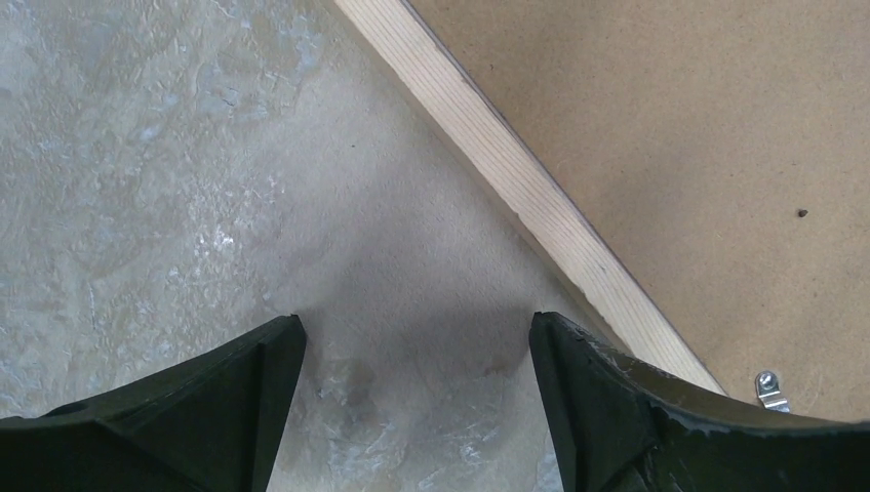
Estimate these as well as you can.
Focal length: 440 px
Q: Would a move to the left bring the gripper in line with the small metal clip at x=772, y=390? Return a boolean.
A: false
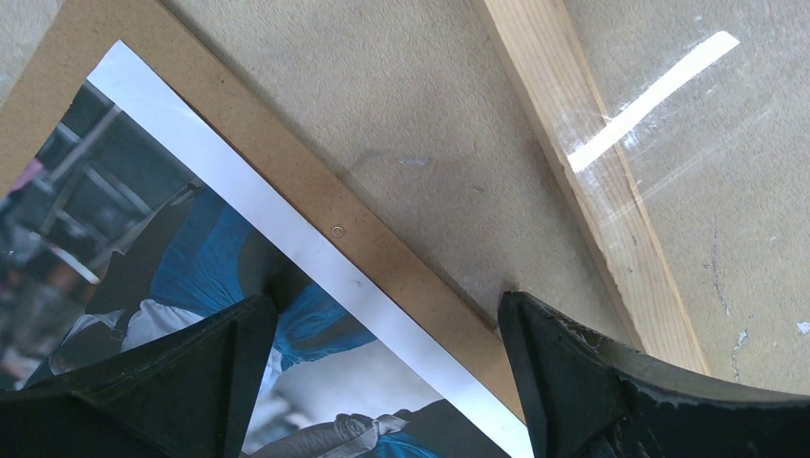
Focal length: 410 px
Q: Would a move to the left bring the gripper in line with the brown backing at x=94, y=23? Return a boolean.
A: true
